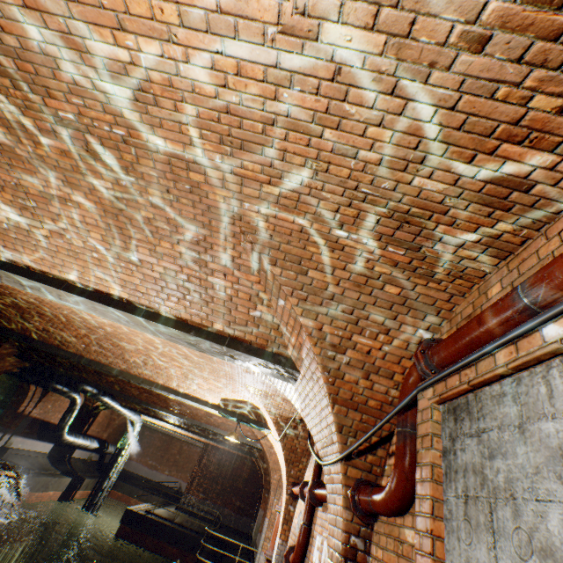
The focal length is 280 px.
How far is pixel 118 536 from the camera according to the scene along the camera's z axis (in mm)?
15266

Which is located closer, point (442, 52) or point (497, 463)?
point (442, 52)

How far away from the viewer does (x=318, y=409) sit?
354 cm

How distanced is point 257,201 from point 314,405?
106 inches

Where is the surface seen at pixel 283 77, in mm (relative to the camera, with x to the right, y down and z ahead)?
(12, -1118, 1545)

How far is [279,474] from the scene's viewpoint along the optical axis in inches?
436

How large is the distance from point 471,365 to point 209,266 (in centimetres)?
251

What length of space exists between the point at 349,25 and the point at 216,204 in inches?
62.0

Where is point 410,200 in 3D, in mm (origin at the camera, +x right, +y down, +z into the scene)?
(875, -552, 1911)

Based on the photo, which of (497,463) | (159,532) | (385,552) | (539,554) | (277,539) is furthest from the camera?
(159,532)

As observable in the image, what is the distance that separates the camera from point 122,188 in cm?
269

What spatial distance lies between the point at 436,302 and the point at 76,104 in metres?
3.32

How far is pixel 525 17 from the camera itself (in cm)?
106

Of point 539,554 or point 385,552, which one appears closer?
point 539,554

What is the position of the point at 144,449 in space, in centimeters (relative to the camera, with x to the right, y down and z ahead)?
(-1353, 1666, 2784)

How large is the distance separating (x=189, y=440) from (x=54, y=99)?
27753 mm

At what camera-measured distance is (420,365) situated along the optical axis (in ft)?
7.53

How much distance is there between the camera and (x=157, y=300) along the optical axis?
149 inches

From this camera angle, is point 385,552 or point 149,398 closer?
point 385,552

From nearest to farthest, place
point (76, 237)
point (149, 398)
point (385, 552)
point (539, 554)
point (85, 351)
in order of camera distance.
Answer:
point (539, 554), point (385, 552), point (76, 237), point (85, 351), point (149, 398)

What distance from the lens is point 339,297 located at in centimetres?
275

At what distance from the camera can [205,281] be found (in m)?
3.29

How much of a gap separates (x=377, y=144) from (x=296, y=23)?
737mm
